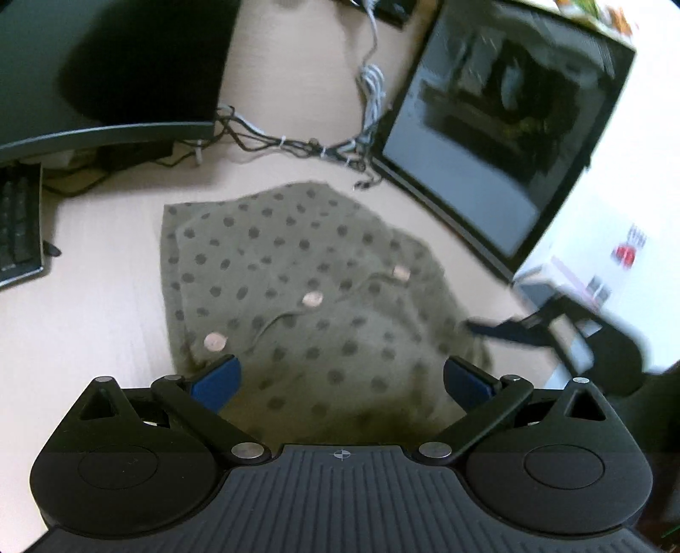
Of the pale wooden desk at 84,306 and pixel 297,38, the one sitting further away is pixel 297,38.
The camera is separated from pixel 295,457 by 0.060 meters.
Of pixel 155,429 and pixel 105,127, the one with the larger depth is pixel 105,127.
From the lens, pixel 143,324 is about 0.202 meters away.
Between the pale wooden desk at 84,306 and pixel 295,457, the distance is 0.228 meters.
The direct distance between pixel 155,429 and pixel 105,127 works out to 0.257 meters.
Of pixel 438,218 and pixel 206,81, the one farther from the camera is pixel 438,218.
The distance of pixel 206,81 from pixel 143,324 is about 0.209 meters.
